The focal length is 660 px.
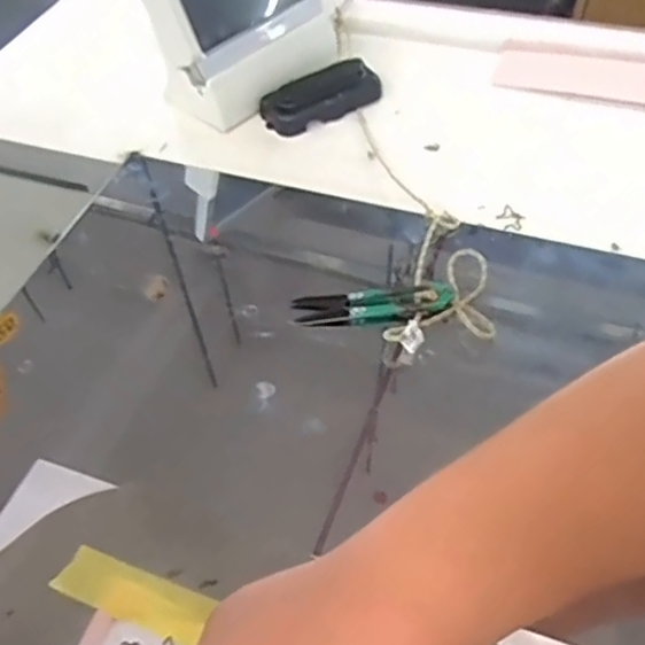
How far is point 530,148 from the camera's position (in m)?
0.536

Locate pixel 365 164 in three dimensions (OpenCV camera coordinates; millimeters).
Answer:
(35, -129, 540)

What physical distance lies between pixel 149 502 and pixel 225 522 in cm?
4.6

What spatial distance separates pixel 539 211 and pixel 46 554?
40.4cm

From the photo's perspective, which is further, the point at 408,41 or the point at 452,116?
the point at 408,41

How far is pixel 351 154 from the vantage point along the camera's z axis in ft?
1.816

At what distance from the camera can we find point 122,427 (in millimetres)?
395

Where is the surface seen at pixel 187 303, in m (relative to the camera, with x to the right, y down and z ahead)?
(-0.092, -0.013, 0.448)

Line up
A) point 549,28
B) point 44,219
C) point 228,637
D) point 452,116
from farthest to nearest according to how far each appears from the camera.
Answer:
1. point 549,28
2. point 452,116
3. point 44,219
4. point 228,637

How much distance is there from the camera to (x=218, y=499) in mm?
362

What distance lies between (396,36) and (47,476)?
537 mm

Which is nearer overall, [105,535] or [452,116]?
[105,535]

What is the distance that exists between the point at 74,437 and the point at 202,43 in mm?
343

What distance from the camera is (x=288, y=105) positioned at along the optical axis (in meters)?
0.582

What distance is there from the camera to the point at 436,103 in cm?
58.9

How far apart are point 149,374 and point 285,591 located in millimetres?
205

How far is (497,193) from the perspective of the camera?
0.518 meters

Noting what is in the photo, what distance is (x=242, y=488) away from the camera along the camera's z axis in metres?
0.365

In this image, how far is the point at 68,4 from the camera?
2.547 feet

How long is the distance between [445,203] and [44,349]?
0.310m

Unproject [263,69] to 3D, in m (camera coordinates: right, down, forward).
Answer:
(-0.052, -0.222, 0.580)

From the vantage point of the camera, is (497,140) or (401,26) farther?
(401,26)

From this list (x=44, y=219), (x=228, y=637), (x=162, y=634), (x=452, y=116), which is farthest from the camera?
(x=452, y=116)
